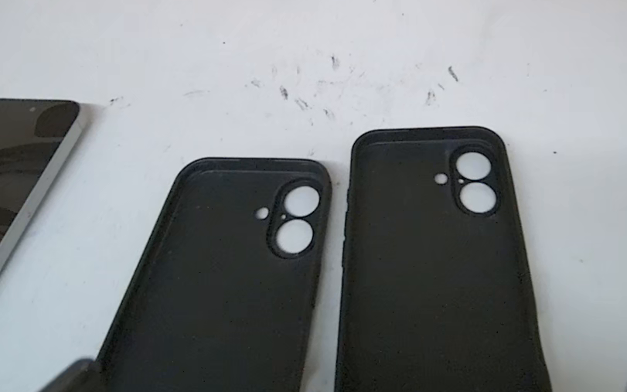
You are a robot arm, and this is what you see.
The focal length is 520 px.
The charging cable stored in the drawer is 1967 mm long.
**Estimate the camera's range to pixel <273, 370>.**
201 mm

**How far is pixel <176, 289> from me, looking through this camera?**
226 mm

**What is the depth value of the inner case near <216, 325>?**
215 mm

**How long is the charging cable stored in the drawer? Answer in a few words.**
1967 mm

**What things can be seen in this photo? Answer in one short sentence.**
Two black phone cases and part of a dark-screened device with a silver edge are on a white table.

**Measure how far the inner case near <216, 325> and the outer case near <440, 325> are from each other.**
85 mm

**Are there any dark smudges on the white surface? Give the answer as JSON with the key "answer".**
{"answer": "yes"}

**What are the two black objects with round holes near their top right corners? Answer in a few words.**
Phone cases

